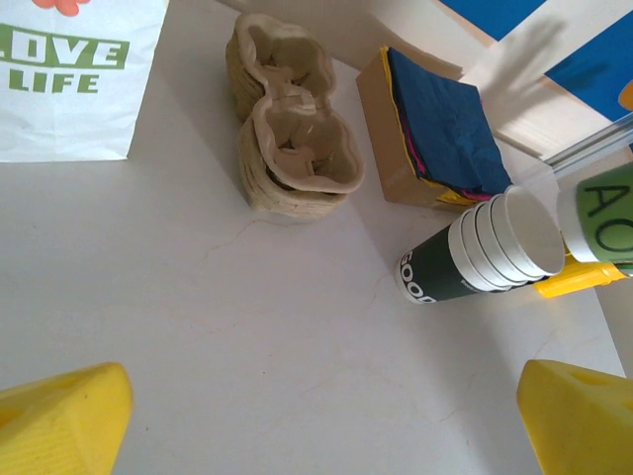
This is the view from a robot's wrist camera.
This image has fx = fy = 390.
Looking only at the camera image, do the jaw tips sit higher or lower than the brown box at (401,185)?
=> lower
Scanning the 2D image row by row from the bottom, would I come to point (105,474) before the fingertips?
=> yes
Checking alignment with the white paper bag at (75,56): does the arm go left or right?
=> left
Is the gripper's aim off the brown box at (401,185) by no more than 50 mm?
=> no
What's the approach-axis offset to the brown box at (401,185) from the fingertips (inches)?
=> 15.4 in
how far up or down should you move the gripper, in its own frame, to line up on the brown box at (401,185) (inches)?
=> down by 3.1 in
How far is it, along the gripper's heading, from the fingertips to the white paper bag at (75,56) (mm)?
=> 171 mm
